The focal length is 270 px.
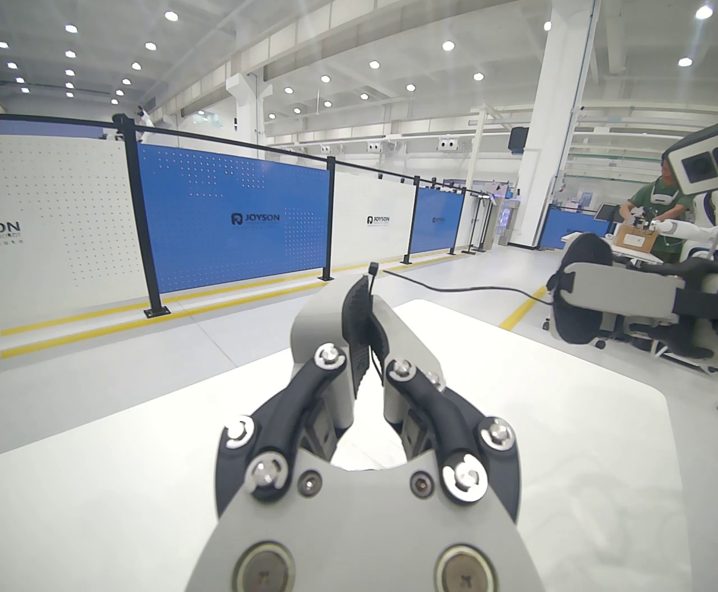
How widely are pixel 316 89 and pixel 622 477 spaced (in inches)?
294.44

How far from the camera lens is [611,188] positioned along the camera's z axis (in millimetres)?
4567

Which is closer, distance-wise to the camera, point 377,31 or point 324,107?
point 377,31

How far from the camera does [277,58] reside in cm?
548.1

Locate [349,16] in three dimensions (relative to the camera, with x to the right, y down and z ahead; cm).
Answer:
(-31.0, -523.1, 469.3)

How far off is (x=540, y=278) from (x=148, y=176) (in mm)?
3998

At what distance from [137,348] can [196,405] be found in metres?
1.482

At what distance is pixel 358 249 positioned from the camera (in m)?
3.012

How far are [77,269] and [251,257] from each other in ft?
3.461

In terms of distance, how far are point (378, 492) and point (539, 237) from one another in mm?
5687

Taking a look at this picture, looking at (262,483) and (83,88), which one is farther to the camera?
(83,88)

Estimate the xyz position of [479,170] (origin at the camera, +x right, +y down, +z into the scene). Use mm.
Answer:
(2445, -2678, 5651)

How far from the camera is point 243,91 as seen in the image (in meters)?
5.573

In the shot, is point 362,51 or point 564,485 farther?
point 362,51

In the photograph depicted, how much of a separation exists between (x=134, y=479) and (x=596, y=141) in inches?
273.44

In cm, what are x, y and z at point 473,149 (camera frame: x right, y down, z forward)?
(211.8, -288.4, 518.4)

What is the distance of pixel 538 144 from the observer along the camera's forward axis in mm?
4103

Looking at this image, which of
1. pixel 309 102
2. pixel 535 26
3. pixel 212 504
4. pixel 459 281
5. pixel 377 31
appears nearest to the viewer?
pixel 212 504

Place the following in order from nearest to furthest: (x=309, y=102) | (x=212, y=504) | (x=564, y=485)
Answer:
(x=212, y=504) → (x=564, y=485) → (x=309, y=102)

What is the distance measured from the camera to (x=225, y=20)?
14.959 ft

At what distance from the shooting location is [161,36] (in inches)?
176.22

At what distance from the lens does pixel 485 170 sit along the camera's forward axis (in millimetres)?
5584

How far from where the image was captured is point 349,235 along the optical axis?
111.93 inches
